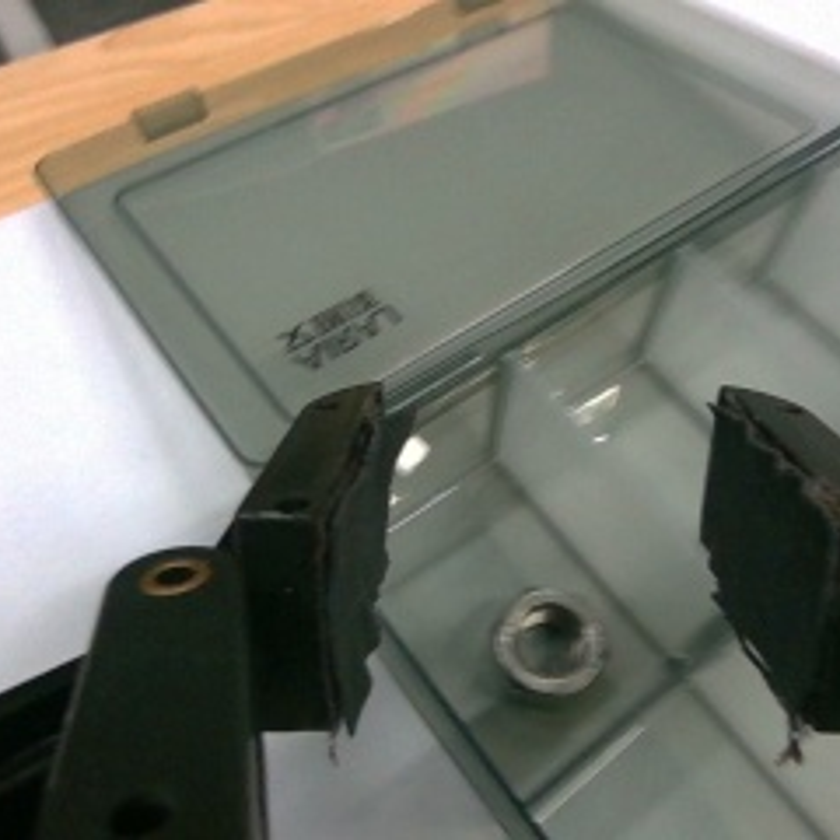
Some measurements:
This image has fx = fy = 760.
The nut at <547, 638> measures 2.2 cm across.
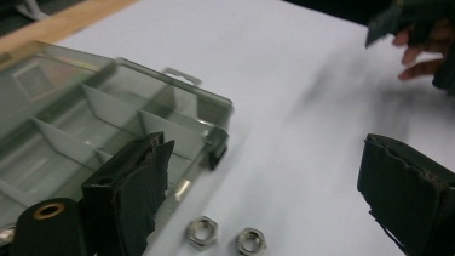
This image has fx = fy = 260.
The nuts at <202, 232> measures 2.2 cm across.
